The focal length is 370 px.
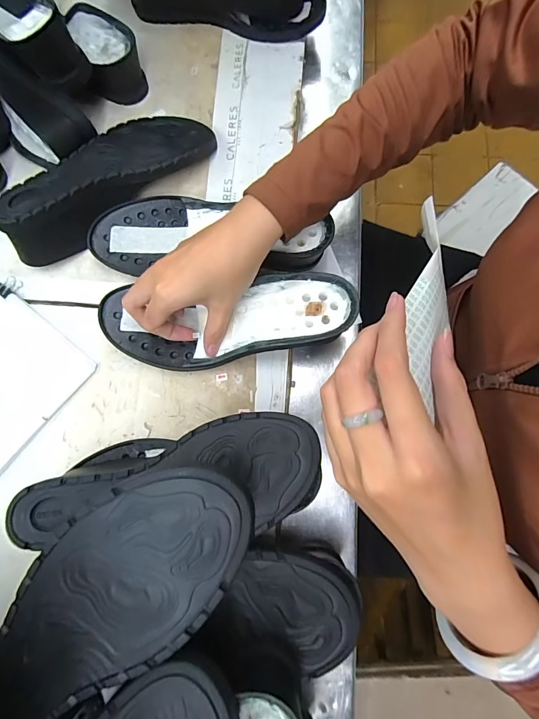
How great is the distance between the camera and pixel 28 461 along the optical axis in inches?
14.81

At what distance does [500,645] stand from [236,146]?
19.54 inches

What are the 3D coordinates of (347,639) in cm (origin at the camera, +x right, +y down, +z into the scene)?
(5.7, 20.0, 27.6)

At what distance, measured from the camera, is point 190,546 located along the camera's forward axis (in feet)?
0.704

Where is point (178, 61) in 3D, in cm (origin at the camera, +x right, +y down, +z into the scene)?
(-11.5, -37.9, 45.4)

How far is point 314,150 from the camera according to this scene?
28.7 centimetres

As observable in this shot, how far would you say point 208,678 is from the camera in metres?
0.213

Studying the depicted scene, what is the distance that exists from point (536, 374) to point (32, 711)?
32.9cm

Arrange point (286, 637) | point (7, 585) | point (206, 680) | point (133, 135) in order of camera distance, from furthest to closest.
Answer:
point (133, 135), point (7, 585), point (286, 637), point (206, 680)

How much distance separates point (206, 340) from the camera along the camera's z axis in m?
0.354

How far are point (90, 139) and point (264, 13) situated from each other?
263 millimetres

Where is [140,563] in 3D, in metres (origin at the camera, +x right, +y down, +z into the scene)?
(-0.071, 0.112, 0.213)

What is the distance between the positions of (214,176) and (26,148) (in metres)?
0.221

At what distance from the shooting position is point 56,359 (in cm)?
39.4

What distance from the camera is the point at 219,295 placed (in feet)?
1.028

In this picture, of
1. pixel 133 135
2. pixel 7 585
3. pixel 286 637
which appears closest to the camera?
pixel 286 637

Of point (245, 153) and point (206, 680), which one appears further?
point (245, 153)

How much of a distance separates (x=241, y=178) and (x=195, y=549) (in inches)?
15.02

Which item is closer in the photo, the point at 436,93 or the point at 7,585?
the point at 436,93

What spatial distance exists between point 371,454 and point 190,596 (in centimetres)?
12.8

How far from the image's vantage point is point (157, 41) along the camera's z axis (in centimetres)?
46.1

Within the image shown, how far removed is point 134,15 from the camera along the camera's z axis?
45.5 centimetres

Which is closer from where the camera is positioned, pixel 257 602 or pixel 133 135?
pixel 257 602
